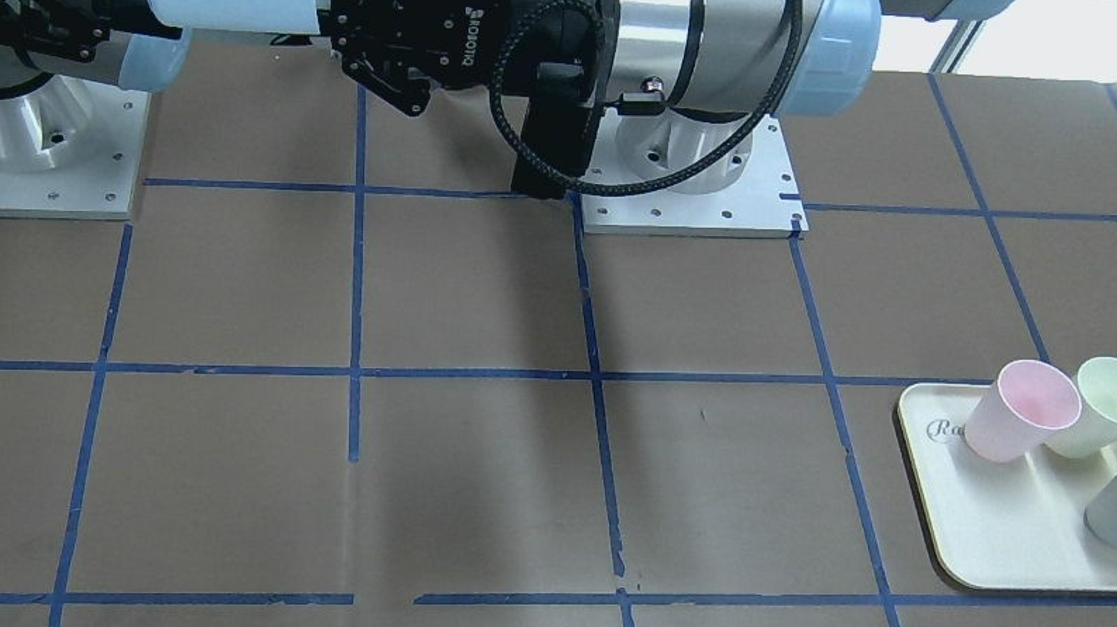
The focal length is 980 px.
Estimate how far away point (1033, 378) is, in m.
0.924
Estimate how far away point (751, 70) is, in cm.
53.2
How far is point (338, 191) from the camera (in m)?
1.088
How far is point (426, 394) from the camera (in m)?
0.956
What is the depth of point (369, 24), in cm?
53.4
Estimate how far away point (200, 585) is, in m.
0.855
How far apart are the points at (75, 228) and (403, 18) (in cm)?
63.0
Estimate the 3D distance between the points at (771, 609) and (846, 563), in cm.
9.1
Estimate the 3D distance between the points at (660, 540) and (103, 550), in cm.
50.2
